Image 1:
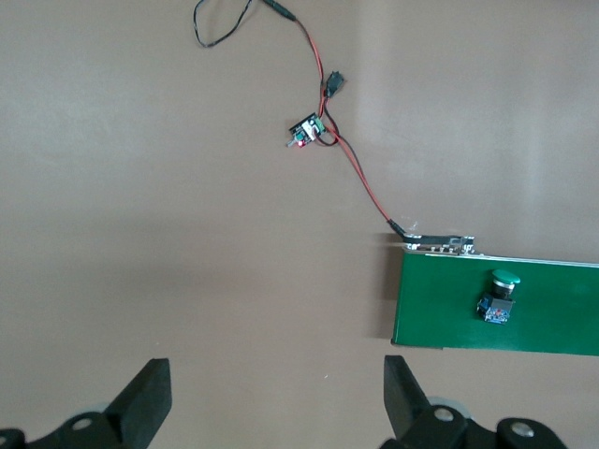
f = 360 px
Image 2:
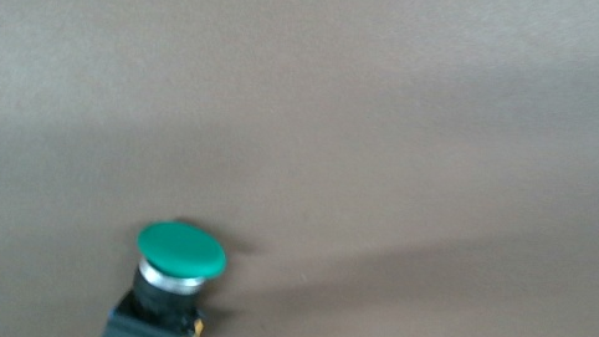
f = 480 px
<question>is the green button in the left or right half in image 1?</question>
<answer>right</answer>
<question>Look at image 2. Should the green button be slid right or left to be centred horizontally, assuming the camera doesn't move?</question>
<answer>right</answer>
